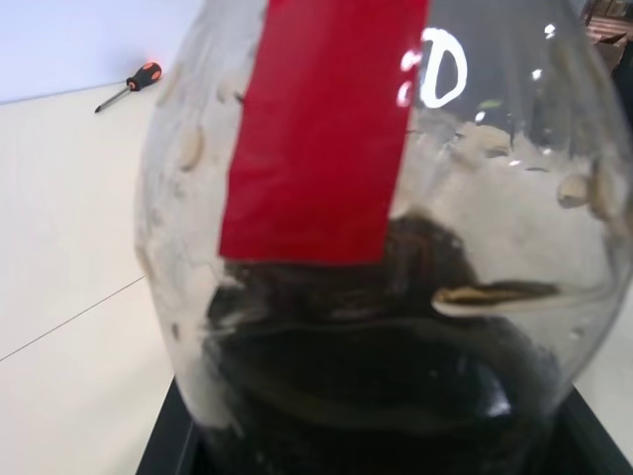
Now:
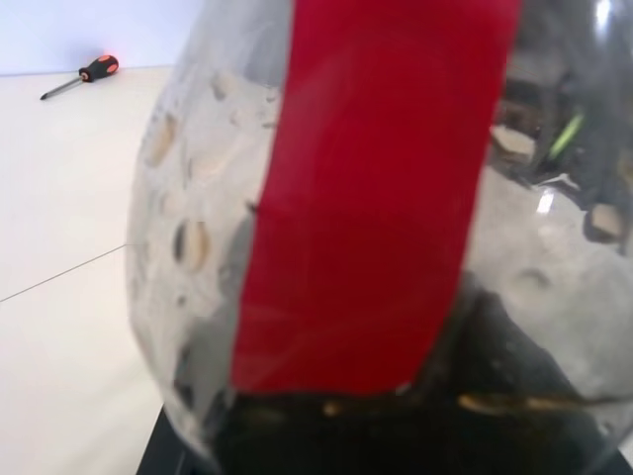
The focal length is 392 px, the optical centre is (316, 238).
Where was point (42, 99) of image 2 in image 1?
[96, 112]
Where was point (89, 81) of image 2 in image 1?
[136, 90]
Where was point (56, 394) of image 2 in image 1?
[135, 408]
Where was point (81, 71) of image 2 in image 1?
[128, 81]
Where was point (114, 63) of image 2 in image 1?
[157, 70]
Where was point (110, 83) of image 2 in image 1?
[155, 90]
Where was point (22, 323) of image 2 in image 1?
[96, 335]
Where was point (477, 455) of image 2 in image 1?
on the gripper
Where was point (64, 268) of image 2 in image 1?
[131, 278]
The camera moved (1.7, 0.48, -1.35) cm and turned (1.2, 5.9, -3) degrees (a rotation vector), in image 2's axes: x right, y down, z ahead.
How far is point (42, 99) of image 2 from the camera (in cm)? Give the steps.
Same point in image 1: (96, 112)
Lens distortion: small
Corrected for the turn = (96, 112) rotated by (-1.2, -5.9, 3) degrees = (49, 100)
Parallax in x = 49 - 42 = 7 px, too small to triangulate
Estimated depth ≈ 48.0 cm
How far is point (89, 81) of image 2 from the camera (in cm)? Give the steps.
Same point in image 1: (136, 90)
Lens distortion: small
Corrected for the turn = (136, 90) rotated by (-1.2, -5.9, 3) degrees = (95, 81)
Parallax in x = 95 - 89 = 6 px, too small to triangulate
Estimated depth ≈ 57.2 cm
